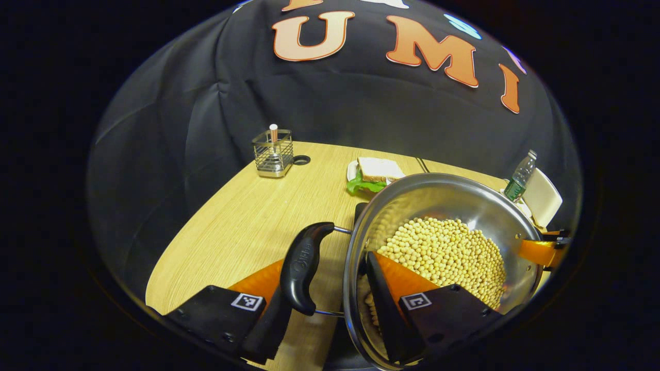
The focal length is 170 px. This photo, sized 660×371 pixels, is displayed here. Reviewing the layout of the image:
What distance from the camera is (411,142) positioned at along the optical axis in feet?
1.787

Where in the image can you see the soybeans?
(448, 257)

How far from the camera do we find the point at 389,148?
60.6cm

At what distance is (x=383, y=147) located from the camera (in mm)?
612
